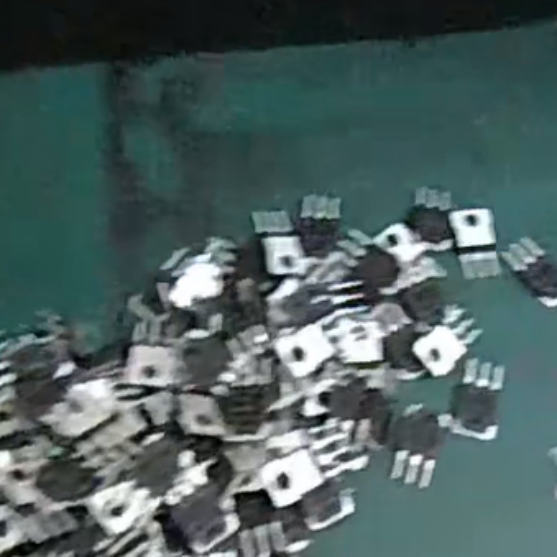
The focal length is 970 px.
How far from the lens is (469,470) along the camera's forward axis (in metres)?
0.363

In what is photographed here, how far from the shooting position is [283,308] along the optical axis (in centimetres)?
38.0

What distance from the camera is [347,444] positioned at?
35.7cm

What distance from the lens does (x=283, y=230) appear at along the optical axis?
400 millimetres

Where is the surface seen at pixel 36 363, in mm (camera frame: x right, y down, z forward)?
(-85, 30, 357)

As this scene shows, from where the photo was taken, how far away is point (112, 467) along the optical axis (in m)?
0.337

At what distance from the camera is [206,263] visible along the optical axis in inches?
15.37

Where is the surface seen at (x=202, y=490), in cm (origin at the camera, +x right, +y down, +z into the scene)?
(-2.6, 7.3, 34.3)

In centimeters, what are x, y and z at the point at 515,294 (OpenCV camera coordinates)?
(9.8, 0.7, 39.3)

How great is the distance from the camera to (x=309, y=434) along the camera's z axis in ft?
1.178

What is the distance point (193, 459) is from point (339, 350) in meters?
0.072

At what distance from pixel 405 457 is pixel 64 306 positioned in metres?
0.158

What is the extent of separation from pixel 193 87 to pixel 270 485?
189mm

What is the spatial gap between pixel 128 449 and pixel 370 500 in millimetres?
89

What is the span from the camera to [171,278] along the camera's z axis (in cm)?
38.7

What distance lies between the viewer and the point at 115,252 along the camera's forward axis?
1.326 feet
